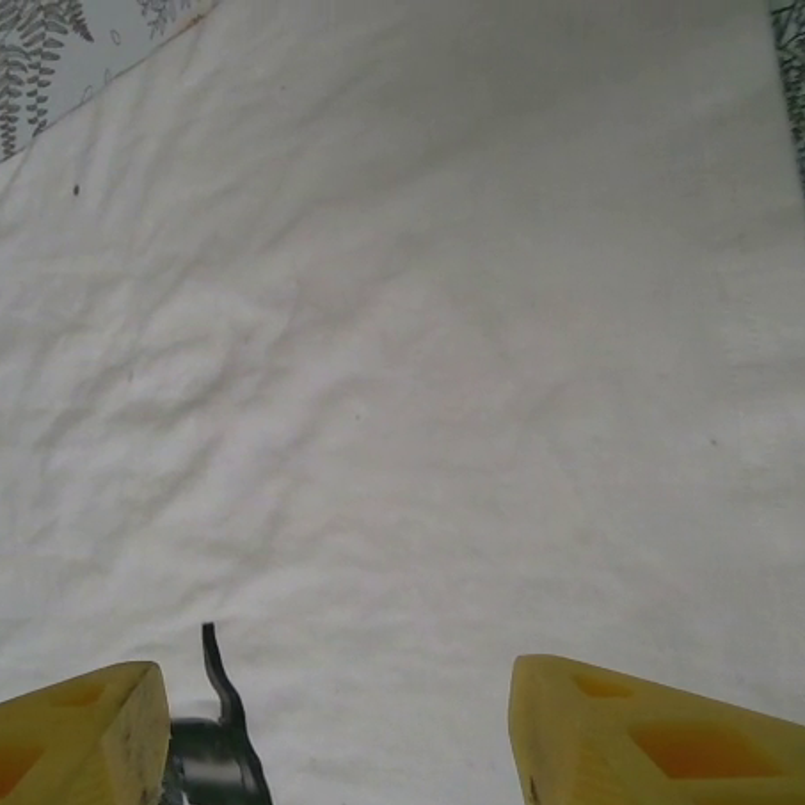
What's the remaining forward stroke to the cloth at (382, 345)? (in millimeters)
139 mm
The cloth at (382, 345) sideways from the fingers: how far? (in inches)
right 0.6 in
